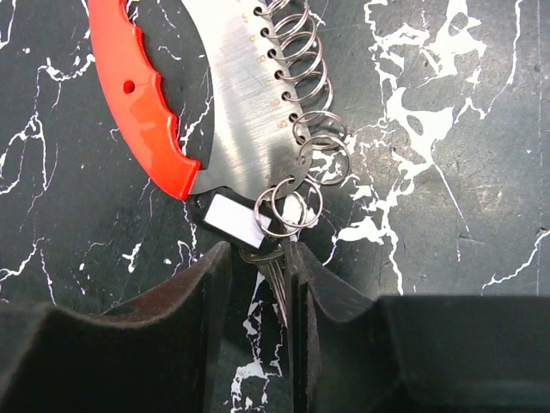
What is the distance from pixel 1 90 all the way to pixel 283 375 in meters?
0.211

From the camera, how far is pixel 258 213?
0.151m

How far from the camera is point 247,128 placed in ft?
0.505

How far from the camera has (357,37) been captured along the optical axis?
14.4 cm

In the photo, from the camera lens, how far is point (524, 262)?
0.440 ft

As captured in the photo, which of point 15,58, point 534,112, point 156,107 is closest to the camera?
point 534,112

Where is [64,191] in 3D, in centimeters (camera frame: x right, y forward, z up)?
(-11.2, 17.8, 1.0)

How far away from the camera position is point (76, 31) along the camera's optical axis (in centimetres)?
17.2

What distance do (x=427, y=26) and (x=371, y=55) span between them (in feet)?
0.080

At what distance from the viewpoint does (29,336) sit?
31 millimetres

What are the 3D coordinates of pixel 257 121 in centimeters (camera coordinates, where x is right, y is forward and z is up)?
(-0.8, 15.3, 4.0)

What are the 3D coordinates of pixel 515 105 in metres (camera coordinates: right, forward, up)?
(0.095, 0.133, 0.041)

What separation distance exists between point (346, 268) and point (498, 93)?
3.70 inches

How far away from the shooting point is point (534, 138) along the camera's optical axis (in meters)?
0.132

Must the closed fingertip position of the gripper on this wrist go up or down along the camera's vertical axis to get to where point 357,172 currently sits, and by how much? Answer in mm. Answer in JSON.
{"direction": "up", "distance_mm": 33}

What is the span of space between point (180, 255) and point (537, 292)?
155mm

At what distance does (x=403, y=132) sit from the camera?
14.2 cm

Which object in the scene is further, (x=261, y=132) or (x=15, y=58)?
(x=15, y=58)

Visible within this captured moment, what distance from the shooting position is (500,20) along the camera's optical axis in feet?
0.435

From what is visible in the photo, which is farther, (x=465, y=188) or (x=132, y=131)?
(x=132, y=131)

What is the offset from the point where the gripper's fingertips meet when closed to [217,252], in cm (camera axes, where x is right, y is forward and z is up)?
(-1.3, -2.6, 0.1)

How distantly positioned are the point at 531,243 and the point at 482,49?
8.0cm

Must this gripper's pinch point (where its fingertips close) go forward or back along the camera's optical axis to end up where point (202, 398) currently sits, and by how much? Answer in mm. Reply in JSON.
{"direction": "back", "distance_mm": 73}

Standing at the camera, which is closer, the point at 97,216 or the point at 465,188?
the point at 465,188

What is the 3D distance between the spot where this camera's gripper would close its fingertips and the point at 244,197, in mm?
23

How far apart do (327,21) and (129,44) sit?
9.5cm

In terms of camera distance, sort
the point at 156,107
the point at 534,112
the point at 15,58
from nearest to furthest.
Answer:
the point at 534,112
the point at 156,107
the point at 15,58
